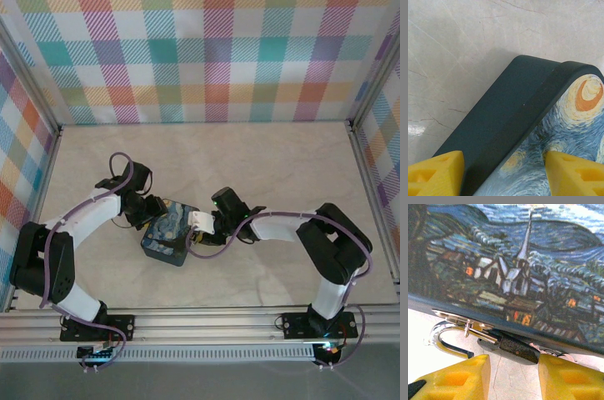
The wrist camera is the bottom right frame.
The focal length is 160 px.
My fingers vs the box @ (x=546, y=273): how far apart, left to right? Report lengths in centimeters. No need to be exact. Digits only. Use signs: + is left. -1
